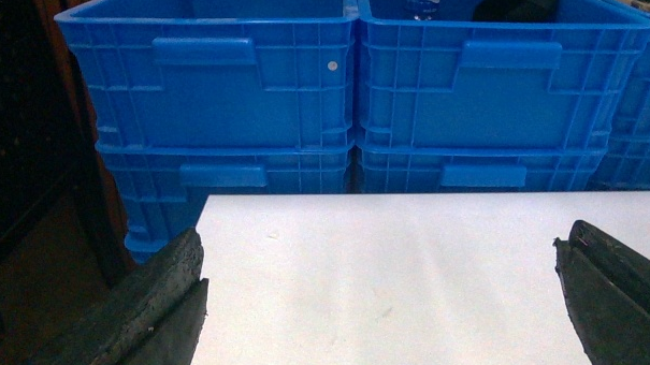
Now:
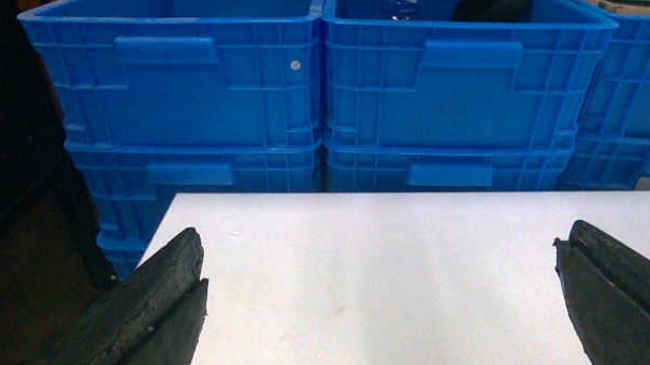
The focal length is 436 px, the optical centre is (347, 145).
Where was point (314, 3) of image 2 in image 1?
[347, 4]
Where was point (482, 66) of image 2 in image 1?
[521, 66]
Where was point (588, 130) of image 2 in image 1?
[619, 130]
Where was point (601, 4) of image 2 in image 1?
[634, 4]
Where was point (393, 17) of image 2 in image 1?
[416, 17]
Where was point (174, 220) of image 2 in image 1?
[209, 222]
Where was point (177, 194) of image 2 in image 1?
[209, 196]
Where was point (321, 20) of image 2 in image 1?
[359, 21]
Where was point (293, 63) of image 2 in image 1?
[331, 64]
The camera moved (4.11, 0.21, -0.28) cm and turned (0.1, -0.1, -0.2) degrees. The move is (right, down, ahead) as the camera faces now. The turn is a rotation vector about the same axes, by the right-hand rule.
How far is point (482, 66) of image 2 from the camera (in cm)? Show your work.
In image 1: (521, 66)
Lens distortion: small
With the camera's turn undone = (521, 66) rotated by (-0.1, 0.1, 0.2) degrees = (522, 67)
Shift in x = 522 - 482 = 40 px
Pixels from centre = 522 - 347 = 175 px
Depth = (focal length * move right - pixels from centre * move ahead) / shift = (436 * 4.11 - 175 * (-0.28)) / 40 = (1791.96 - (-49)) / 40 = 1840.96 / 40 = 46.0 cm
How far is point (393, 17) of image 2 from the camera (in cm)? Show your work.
In image 1: (416, 17)
Lens distortion: small
With the camera's turn undone = (416, 17) rotated by (-0.1, 0.1, 0.2) degrees = (417, 18)
Shift in x = 417 - 393 = 24 px
Pixels from centre = 417 - 347 = 70 px
Depth = (focal length * move right - pixels from centre * move ahead) / shift = (436 * 4.11 - 70 * (-0.28)) / 24 = (1791.96 - (-19.6)) / 24 = 1811.56 / 24 = 75.5 cm
